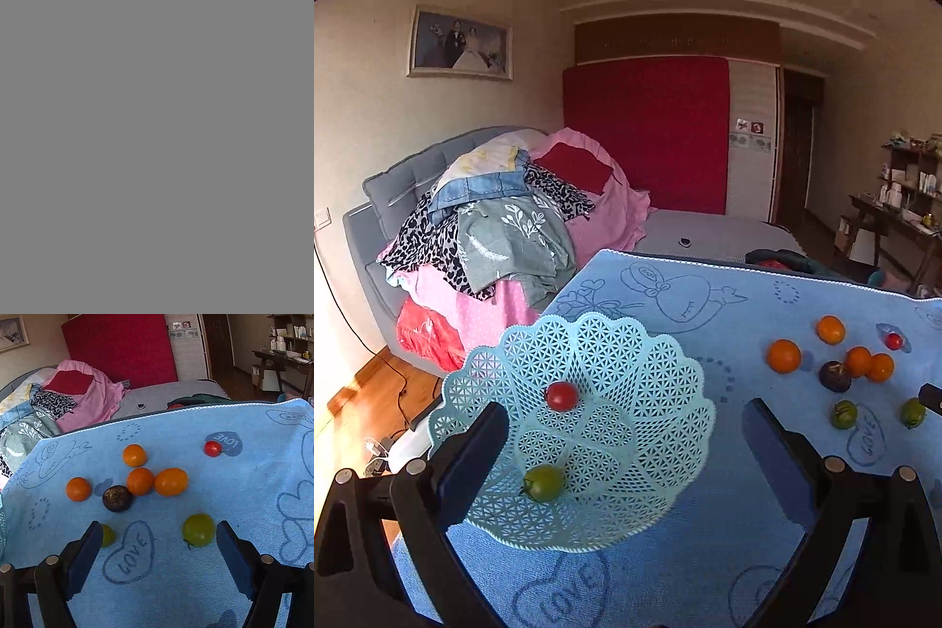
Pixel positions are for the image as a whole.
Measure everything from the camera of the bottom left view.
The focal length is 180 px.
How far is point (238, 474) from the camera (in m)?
0.233
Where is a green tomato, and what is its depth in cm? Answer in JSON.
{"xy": [198, 530], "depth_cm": 16.3}
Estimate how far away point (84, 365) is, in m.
1.652
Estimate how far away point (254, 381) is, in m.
2.310
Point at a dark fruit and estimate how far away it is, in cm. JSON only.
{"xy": [117, 497], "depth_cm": 22.5}
